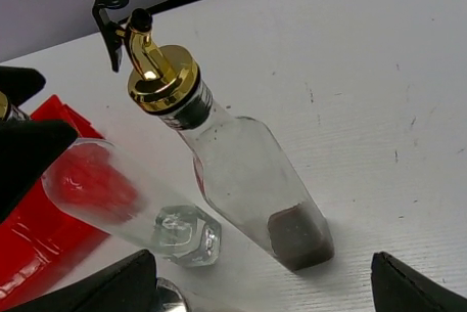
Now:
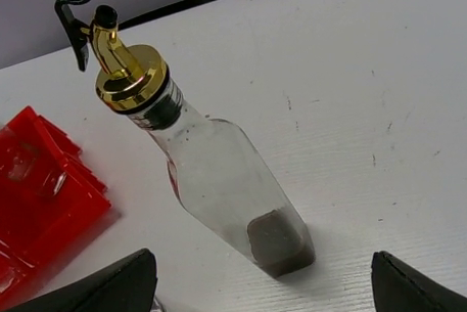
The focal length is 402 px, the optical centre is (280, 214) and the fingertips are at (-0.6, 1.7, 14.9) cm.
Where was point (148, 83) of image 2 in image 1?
[180, 85]
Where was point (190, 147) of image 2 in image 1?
[217, 146]
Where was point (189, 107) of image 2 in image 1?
[218, 106]
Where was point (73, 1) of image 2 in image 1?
[110, 6]
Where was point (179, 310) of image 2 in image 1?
[201, 303]
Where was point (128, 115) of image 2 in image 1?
[159, 115]
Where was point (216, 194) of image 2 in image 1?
[240, 192]
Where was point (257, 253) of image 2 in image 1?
[277, 247]
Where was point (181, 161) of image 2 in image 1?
[208, 159]
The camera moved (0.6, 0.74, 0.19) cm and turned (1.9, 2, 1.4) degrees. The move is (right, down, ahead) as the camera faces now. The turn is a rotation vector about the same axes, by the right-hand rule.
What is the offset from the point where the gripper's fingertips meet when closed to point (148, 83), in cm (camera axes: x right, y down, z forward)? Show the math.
Match in image 1: (180, 85)
Lens distortion: small
With the camera's turn undone = (180, 85) rotated by (-1.9, -2, -1.4) degrees = (163, 101)
Shift in y = 101 − 83 = 18 px
Pixels from centre = 101 − 214 = -113 px
Depth = (focal length × move down − pixels from centre × move ahead) / shift = (402 × 0.74 − (-113) × 0.19) / 18 = (297.48 − (-21.47)) / 18 = 318.95 / 18 = 17.7 cm
Right of the camera = (x − centre x) × depth / focal length = (148 − 280) × 17.7 / 402 = -5.8 cm
Down from the camera = (y − centre y) × depth / focal length = (83 − 214) × 17.7 / 402 = -5.8 cm
From the fingertips = (right, down, depth) − fingertips = (-5.8, -5.8, 17.7) − (-0.6, 1.7, 14.9) = (-5.2, -7.5, 2.8) cm
Would closing now pinch that exact spot? no
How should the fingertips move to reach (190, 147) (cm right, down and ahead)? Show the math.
Match in image 1: (217, 146)
Lens distortion: small
With the camera's turn undone = (217, 146) rotated by (-1.9, -2, -1.4) degrees = (201, 161)
Shift in y = 161 − 147 = 14 px
Pixels from centre = 161 − 214 = -53 px
Depth = (focal length × move down − pixels from centre × move ahead) / shift = (402 × 0.74 − (-53) × 0.19) / 14 = (297.48 − (-10.07)) / 14 = 307.55 / 14 = 22.0 cm
Right of the camera = (x − centre x) × depth / focal length = (190 − 280) × 22.0 / 402 = -4.9 cm
Down from the camera = (y − centre y) × depth / focal length = (147 − 214) × 22.0 / 402 = -3.7 cm
From the fingertips = (right, down, depth) − fingertips = (-4.9, -3.7, 22.0) − (-0.6, 1.7, 14.9) = (-4.3, -5.4, 7.1) cm
Would closing now pinch that exact spot? no
